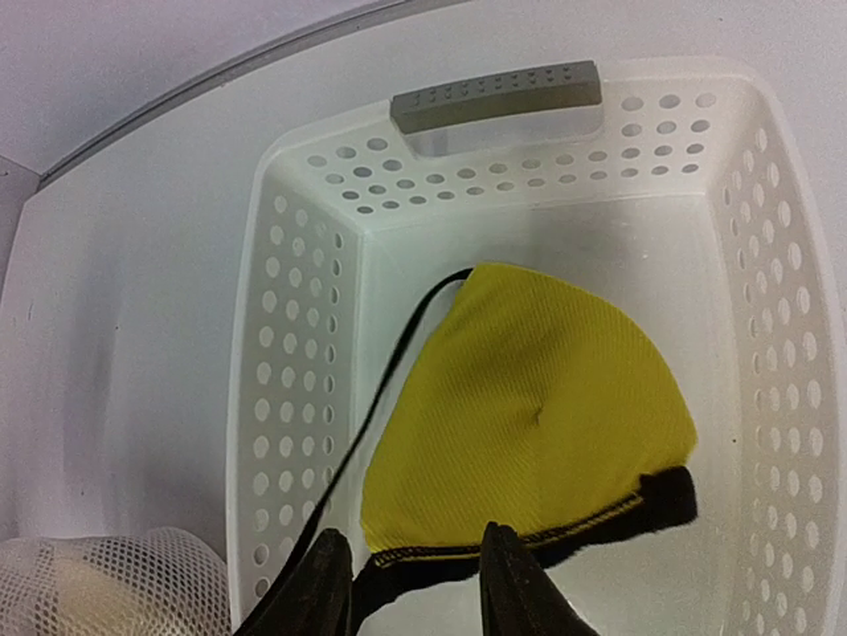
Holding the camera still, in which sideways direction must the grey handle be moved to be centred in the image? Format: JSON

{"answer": "left"}

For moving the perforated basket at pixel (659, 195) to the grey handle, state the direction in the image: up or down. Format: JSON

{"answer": "up"}

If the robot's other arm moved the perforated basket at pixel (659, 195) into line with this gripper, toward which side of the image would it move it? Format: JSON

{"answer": "left"}

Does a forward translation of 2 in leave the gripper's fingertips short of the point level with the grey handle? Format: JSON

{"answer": true}

